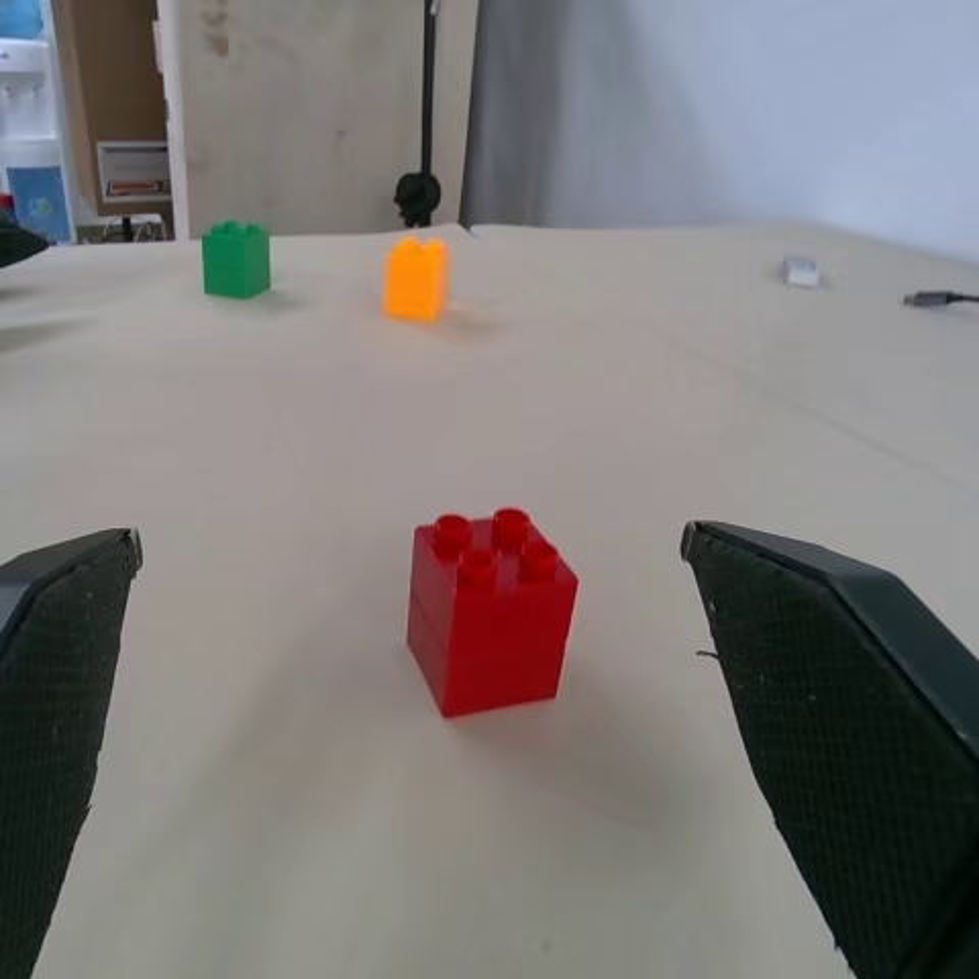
If this photo were flipped top-to-bottom, would the green cube seen at [235, 249] appear to the left or right of the red cube seen at [494, 592]?
Left.
For the red cube seen at [494, 592] and the green cube seen at [235, 249] to be equally far from the camera by moving only the green cube seen at [235, 249], should the green cube seen at [235, 249] go toward the camera or away from the camera?
Toward the camera.
After rotating this photo by 180 degrees, is the orange block seen at [417, 264] to the left or right of the green cube seen at [235, 249]?
Left.
If a grayscale depth render shows close things white and distant things black, which would be blacker, the green cube seen at [235, 249] or the red cube seen at [494, 592]?
The green cube.
